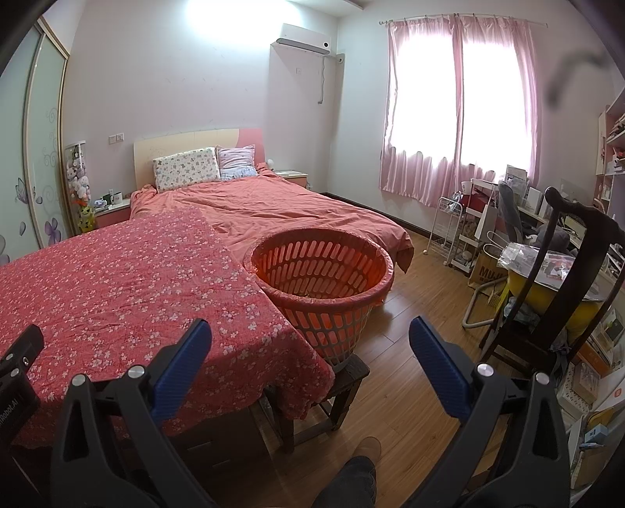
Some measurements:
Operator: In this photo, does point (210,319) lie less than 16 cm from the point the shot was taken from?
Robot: No
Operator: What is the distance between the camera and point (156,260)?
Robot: 37.3 cm
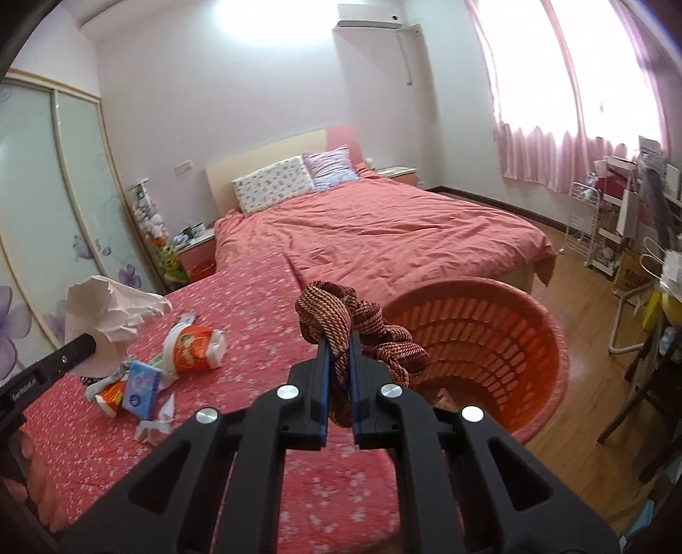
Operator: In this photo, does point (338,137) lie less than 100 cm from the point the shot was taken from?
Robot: No
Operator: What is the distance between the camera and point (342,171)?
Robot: 228.4 cm
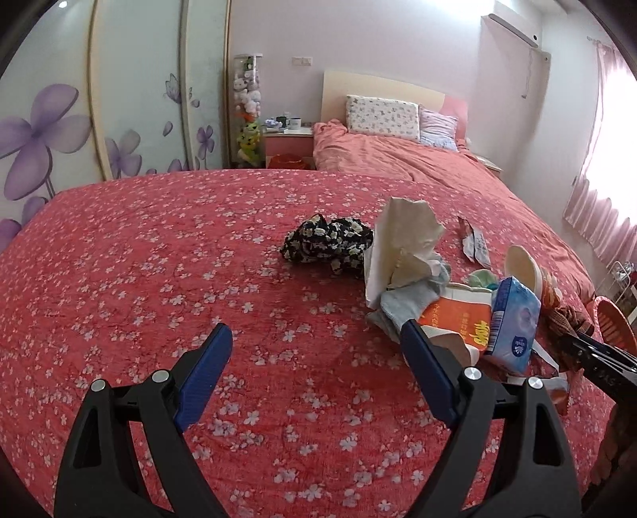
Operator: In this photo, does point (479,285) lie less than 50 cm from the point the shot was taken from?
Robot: Yes
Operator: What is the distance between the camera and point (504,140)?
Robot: 203.4 cm
